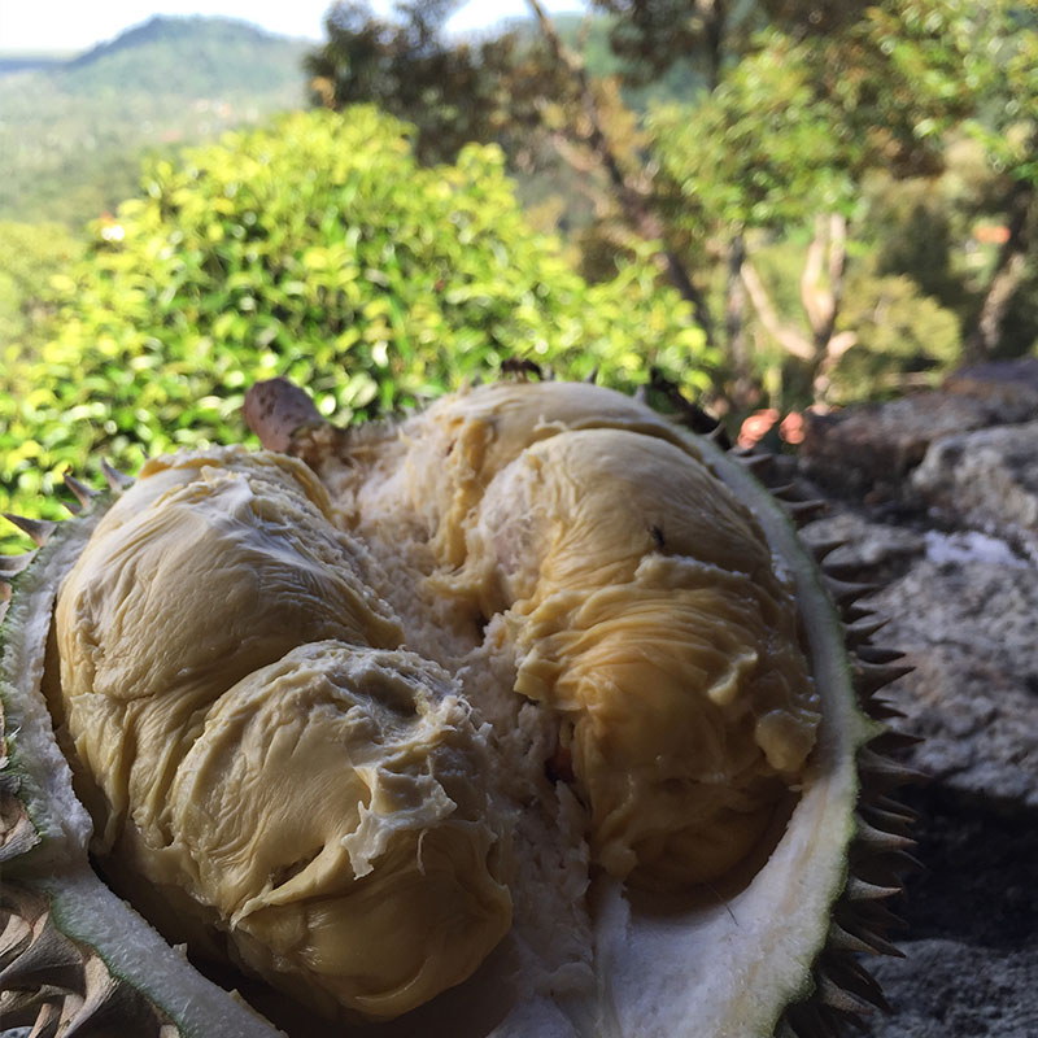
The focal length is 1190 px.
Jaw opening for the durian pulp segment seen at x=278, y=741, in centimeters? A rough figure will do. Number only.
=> 7
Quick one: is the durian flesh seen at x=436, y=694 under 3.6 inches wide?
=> No.
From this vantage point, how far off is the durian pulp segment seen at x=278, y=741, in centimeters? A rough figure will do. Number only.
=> 21
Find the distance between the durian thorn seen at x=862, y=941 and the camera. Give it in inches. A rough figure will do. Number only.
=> 9
